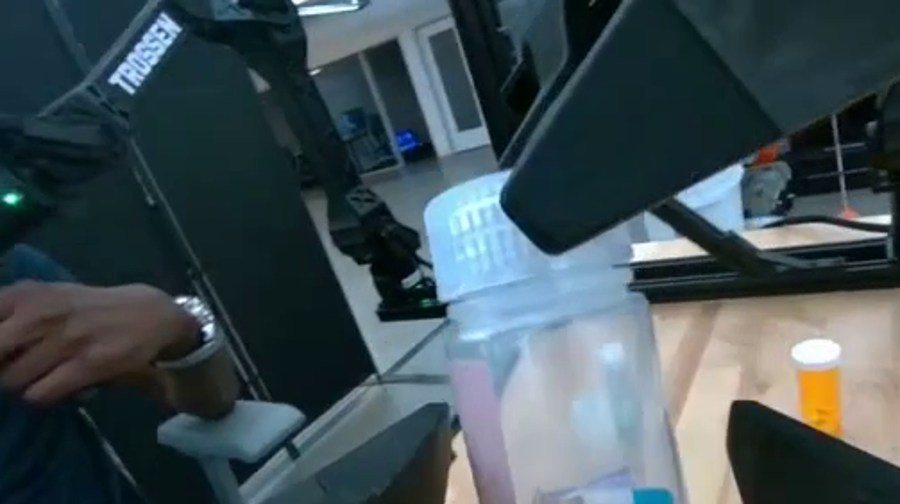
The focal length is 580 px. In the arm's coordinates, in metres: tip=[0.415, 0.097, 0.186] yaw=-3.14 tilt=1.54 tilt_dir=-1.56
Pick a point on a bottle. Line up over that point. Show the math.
Bottle: pixel (555, 365)
Where the gripper would land: below the picture
Offset right in the picture ≈ 0.000 m
Offset up in the picture ≈ -0.020 m, ignoring height (the point only appears above the landing spot because of the viewpoint)
Picture right, in the arm's axes = (cos(yaw), sin(yaw)) = (cos(-3.14), sin(-3.14)) = (-1.000, -0.002)
Picture up, in the arm's axes = (-sin(yaw), cos(yaw)) = (0.002, -1.000)
Move = offset right × picture right + offset up × picture up = 0.000 × (-1.000, -0.002) + (-0.020) × (0.002, -1.000) = (0.000, 0.020) m
New position = tip + move = (0.415, 0.097) + (0.000, 0.020) = (0.415, 0.117) m
Distance to move = √(0.000² + 0.020²) = 0.02000 m
Lined up to begin with (within 0.02 m)? 0.02000 ≥ 0.02, so no
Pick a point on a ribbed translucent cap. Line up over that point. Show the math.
Ribbed translucent cap: pixel (483, 252)
Where the gripper would land: below the picture
Offset right in the picture ≈ -0.006 m
Offset up in the picture ≈ -0.014 m, ignoring height (the point only appears above the landing spot because of the viewpoint)
Picture right, in the arm's axes = (cos(yaw), sin(yaw)) = (cos(-3.14), sin(-3.14)) = (-1.000, -0.002)
Picture up, in the arm's axes = (-sin(yaw), cos(yaw)) = (0.002, -1.000)
Move = offset right × picture right + offset up × picture up = -0.006 × (-1.000, -0.002) + (-0.014) × (0.002, -1.000) = (0.006, 0.014) m
New position = tip + move = (0.415, 0.097) + (0.006, 0.014) = (0.421, 0.111) m
Distance to move = √(0.006² + 0.014²) = 0.015 m
Lined up to begin with (within 0.02 m)? 0.015 < 0.02, so yes
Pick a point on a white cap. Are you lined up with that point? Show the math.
White cap: pixel (818, 351)
Where the gripper would land: below the picture
Offset right in the picture ≈ 0.129 m
Offset up in the picture ≈ 0.223 m
Picture right, in the arm's axes = (cos(yaw), sin(yaw)) = (cos(-3.14), sin(-3.14)) = (-1.000, -0.002)
Picture up, in the arm's axes = (-sin(yaw), cos(yaw)) = (0.002, -1.000)
Move = offset right × picture right + offset up × picture up = 0.129 × (-1.000, -0.002) + 0.223 × (0.002, -1.000) = (-0.129, -0.223) m
New position = tip + move = (0.415, 0.097) + (-0.129, -0.223) = (0.286, -0.126) m
Distance to move = √((-0.129)² + (-0.223)²) = 0.258 m
Lined up (within 0.02 m)? 0.258 ≥ 0.02, so no
